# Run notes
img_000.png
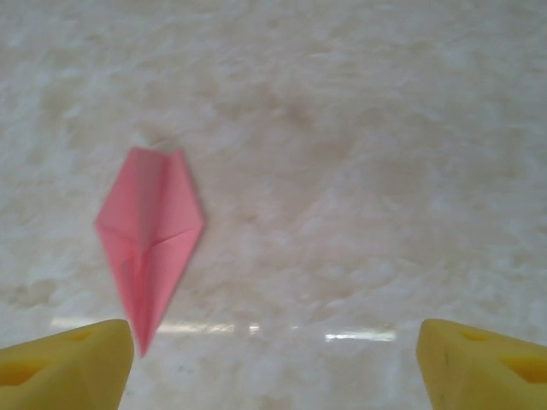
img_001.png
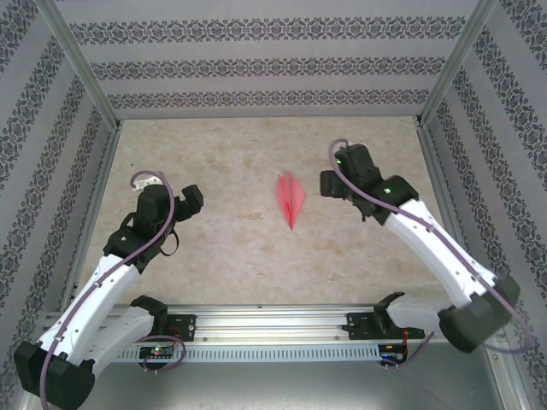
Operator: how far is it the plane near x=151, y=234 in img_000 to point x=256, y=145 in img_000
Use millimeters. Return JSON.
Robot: {"estimate_mm": 145}
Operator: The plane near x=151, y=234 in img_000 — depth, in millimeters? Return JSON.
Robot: {"estimate_mm": 335}
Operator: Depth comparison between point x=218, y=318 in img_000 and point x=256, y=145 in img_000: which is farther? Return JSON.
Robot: {"estimate": "point x=256, y=145 in img_000"}
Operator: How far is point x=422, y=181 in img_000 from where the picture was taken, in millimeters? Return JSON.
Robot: {"estimate_mm": 361}
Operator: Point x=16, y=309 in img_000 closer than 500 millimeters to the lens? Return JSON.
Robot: {"estimate": true}
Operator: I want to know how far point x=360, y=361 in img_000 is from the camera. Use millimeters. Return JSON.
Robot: {"estimate_mm": 306}
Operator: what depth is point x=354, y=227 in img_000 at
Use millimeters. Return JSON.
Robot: {"estimate_mm": 343}
